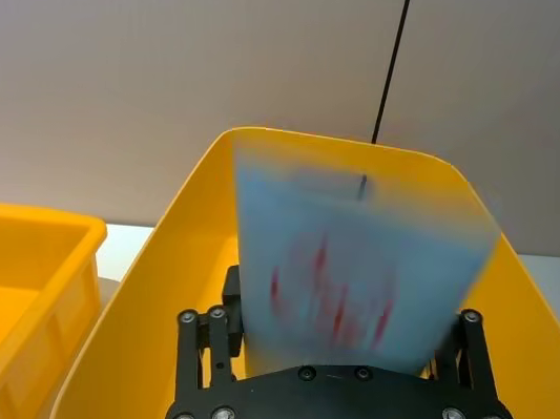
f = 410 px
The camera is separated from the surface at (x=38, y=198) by 0.407 m.
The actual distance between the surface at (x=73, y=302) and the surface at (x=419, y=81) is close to 0.315 m.
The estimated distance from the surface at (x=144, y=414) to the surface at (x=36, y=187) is 0.275 m.
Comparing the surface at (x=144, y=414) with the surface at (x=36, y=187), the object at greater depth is the surface at (x=36, y=187).
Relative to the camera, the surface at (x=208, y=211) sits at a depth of 0.332 m.
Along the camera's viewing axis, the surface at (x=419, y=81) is 0.348 m out.
